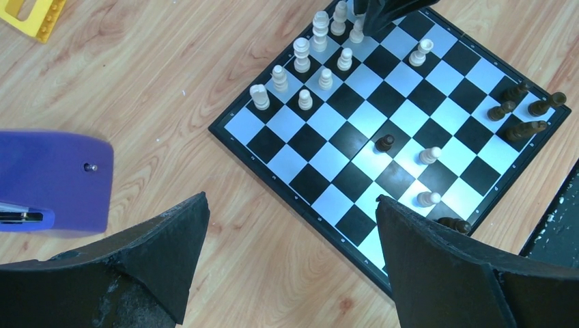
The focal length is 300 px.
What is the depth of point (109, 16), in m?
0.377
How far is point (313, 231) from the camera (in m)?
0.321
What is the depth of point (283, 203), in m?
0.328
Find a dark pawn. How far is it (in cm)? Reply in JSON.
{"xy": [556, 100], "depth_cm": 29.0}
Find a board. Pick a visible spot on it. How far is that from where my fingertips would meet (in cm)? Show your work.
Where the fingertips would meet: pixel (291, 201), depth ≈ 14.9 cm
Board: pixel (306, 149), depth ≈ 32.0 cm
Forward = object depth − fingertip depth = 32.0 − 14.9 = 17.1 cm
Right of the fingertips ≈ 1.4 cm
Down from the fingertips ≈ -3.6 cm
Total distance = √(forward² + right² + down²) = √(17.1² + 1.4² + (-3.6)²) = 17.5 cm
